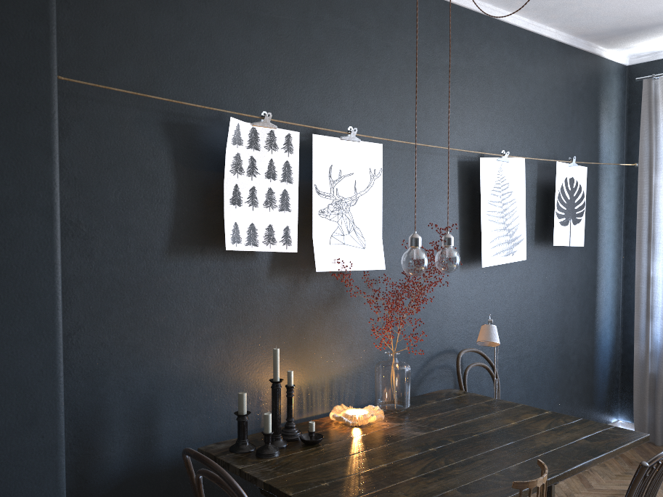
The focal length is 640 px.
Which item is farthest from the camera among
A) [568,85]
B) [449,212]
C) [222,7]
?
[568,85]

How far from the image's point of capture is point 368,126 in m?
3.38

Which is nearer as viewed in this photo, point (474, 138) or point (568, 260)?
point (474, 138)

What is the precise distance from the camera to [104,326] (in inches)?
98.8

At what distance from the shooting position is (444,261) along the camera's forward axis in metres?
2.80

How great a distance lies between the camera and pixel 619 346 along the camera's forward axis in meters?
5.21

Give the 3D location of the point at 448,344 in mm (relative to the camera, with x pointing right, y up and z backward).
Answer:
(700, -578, -3830)

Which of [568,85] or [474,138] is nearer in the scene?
[474,138]

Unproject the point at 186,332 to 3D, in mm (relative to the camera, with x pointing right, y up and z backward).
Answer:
(-616, -358, -2731)

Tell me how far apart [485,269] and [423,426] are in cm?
144

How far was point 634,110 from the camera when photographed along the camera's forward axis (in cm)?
511

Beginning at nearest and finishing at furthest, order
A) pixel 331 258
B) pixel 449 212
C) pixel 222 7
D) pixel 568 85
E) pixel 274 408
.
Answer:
pixel 274 408, pixel 222 7, pixel 331 258, pixel 449 212, pixel 568 85

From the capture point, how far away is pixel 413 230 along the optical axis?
3.62m

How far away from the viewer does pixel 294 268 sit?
10.1 feet

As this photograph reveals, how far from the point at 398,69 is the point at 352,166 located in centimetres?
70

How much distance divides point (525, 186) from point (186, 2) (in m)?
2.55

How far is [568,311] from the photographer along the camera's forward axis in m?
4.69

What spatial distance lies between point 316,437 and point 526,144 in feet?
8.43

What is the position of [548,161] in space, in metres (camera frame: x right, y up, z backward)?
(1.51, 0.60, -4.47)

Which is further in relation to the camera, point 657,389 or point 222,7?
point 657,389

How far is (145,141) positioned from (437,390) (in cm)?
206

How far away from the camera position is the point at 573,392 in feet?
15.6

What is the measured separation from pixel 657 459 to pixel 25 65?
8.21ft
